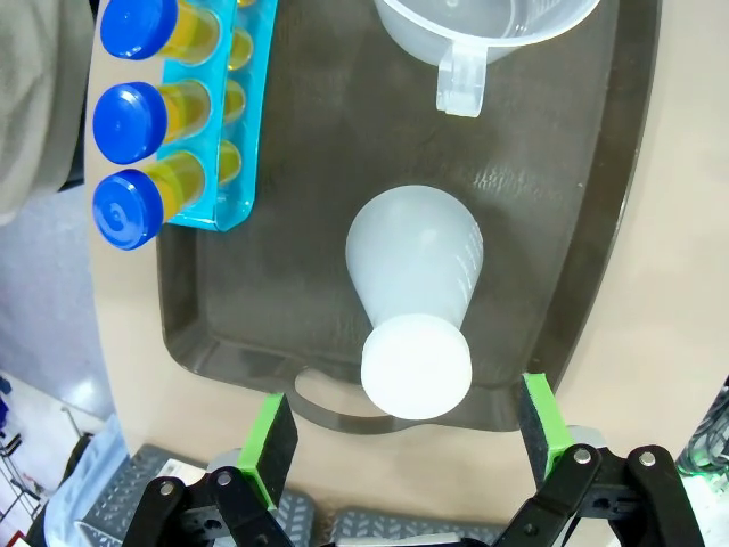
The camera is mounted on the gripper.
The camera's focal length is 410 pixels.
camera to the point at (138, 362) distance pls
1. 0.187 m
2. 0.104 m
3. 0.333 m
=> 3
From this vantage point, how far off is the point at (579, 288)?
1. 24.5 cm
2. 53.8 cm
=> 1
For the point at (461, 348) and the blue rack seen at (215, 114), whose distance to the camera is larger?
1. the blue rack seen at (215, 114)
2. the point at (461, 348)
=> 1
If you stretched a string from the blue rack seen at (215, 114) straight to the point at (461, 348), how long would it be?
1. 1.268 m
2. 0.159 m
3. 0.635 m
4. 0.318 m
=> 2
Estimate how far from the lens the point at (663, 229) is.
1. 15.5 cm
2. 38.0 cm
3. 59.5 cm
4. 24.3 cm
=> 4
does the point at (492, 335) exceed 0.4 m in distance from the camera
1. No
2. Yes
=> 1
